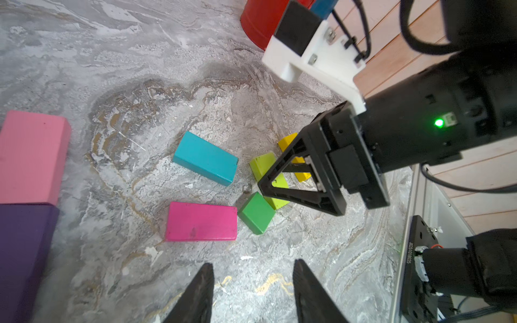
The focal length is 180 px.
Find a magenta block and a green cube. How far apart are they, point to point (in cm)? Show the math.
Magenta block: pixel (196, 222), depth ≈ 15.2 cm
Green cube: pixel (255, 213), depth ≈ 18.2 cm
Gap in the image plane ≈ 5.0 cm
Depth gap = 18.2 - 15.2 = 3.0 cm
Total distance = √(gap in the image plane² + depth gap²) = √(5.0² + 3.0²) = 5.8 cm
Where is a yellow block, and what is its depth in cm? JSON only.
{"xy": [302, 177], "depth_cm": 23.9}
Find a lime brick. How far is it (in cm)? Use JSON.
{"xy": [261, 163], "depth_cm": 20.6}
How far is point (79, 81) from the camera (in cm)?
15.9
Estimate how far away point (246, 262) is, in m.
0.17
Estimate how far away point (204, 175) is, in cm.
18.2
